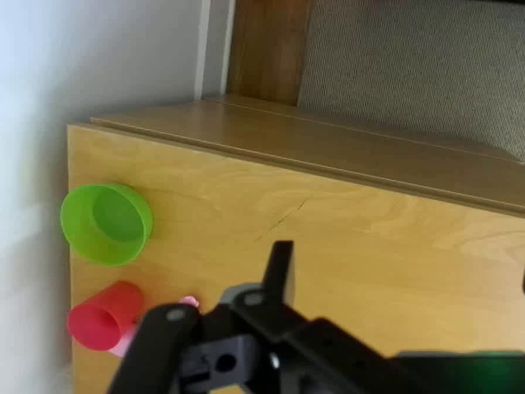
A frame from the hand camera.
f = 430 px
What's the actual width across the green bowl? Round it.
13 cm

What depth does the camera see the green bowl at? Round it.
64 cm

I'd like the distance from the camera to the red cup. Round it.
63 cm

